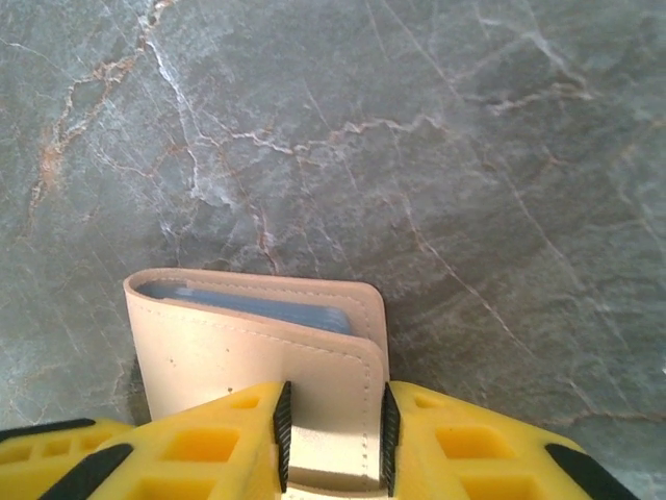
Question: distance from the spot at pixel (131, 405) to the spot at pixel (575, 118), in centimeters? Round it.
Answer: 17 cm

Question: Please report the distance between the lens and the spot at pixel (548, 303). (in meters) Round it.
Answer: 0.08 m

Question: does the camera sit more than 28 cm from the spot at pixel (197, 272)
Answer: no

